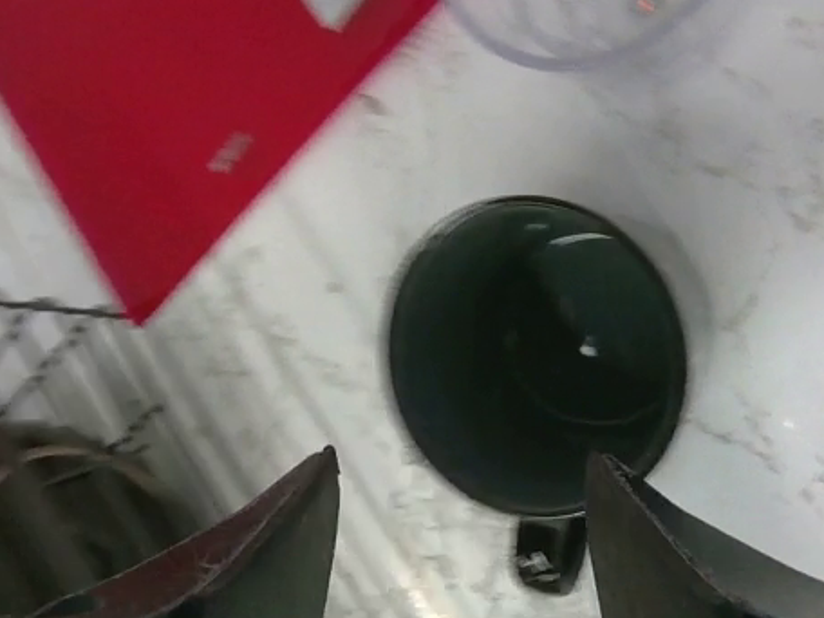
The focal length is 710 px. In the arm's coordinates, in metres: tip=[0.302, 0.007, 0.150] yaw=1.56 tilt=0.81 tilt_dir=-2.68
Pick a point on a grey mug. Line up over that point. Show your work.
Grey mug: pixel (537, 351)
Going straight down, the gripper lands at: (618, 372)
Error right in the image: about -0.033 m
Error up in the image: about 0.007 m
Image right, in the arm's axes = (cos(yaw), sin(yaw)) = (cos(1.56), sin(1.56)) = (0.011, 1.000)
Image up, in the arm's axes = (-sin(yaw), cos(yaw)) = (-1.000, 0.011)
Move = error right * image right + error up * image up = -0.033 * (0.011, 1.000) + 0.007 * (-1.000, 0.011) = (-0.007, -0.033) m
Target = tip + move = (0.302, 0.007) + (-0.007, -0.033) = (0.295, -0.026) m
Distance to move = sqrt((-0.007)^2 + (-0.033)^2) = 0.034 m
Lined up already (within 0.02 m)? 0.034 >= 0.02, so no
